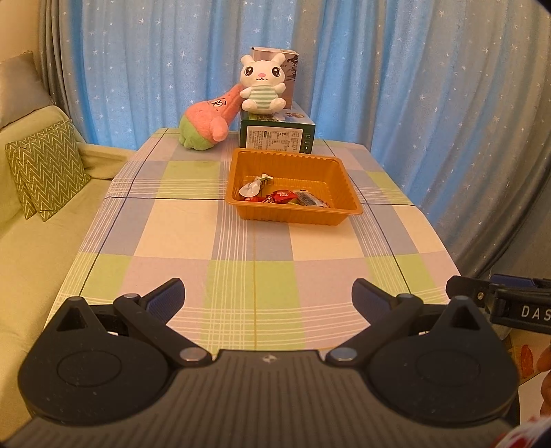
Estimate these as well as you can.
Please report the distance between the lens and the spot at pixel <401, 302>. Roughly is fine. 87 millimetres
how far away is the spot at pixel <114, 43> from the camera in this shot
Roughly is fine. 850 millimetres
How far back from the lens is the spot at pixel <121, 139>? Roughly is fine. 1200 millimetres
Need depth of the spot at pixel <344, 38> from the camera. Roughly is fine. 764 millimetres
